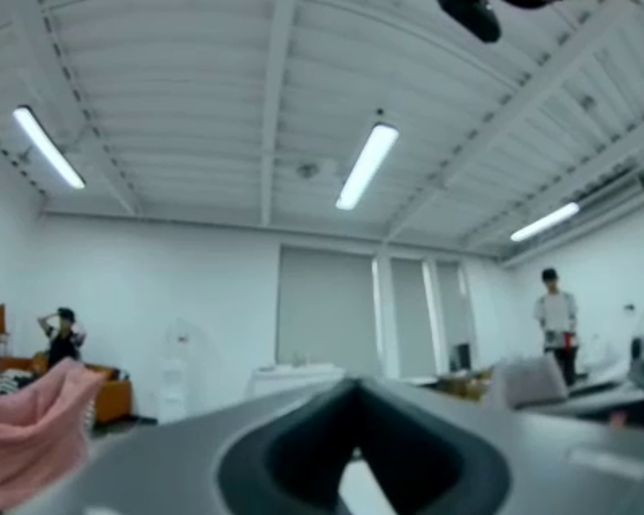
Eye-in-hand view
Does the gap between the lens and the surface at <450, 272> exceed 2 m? yes
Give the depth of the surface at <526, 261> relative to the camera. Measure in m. around 4.06 m
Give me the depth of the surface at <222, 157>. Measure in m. around 2.43 m
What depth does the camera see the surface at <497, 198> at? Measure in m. around 2.88 m
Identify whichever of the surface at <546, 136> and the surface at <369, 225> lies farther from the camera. the surface at <369, 225>
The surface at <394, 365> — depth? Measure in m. around 3.32 m
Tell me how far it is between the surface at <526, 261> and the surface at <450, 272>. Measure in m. around 1.85 m
